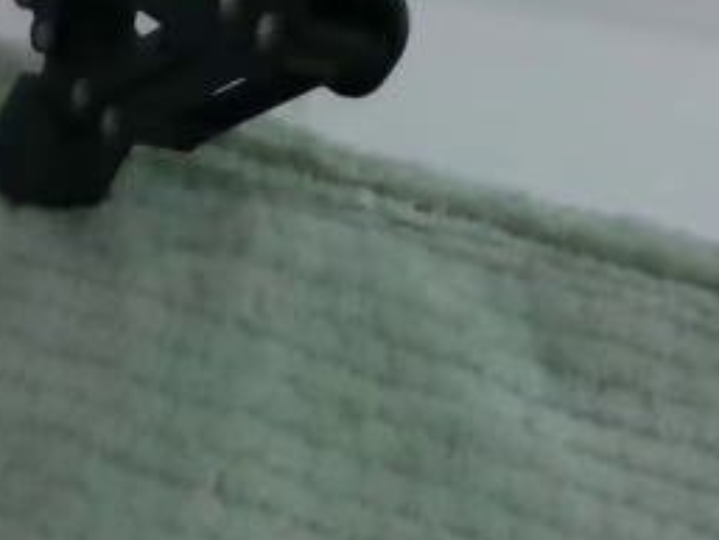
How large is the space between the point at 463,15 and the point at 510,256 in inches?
3.29

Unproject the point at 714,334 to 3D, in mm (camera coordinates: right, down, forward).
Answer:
(63, 12, 315)

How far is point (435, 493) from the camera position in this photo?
276 mm

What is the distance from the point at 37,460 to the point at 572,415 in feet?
0.302

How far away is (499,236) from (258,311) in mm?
53

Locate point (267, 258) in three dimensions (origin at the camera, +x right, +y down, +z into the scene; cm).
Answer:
(-1.7, -0.2, 31.0)

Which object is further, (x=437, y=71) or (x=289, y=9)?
(x=437, y=71)

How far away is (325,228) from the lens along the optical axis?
320 millimetres

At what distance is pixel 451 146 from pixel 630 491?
3.69 inches

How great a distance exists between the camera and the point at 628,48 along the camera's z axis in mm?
389

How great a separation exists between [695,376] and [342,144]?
0.084 m

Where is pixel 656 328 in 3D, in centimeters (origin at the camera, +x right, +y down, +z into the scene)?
(5.3, 1.1, 31.4)

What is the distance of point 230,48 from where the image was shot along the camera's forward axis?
0.270 meters

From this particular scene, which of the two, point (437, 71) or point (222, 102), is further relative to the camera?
point (437, 71)

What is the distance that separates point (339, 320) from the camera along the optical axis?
0.990ft

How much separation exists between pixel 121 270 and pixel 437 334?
0.187 feet

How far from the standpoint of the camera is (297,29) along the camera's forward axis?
0.261m

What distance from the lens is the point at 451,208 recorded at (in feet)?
1.079

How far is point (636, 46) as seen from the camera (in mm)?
389

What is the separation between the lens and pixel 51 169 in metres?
0.305
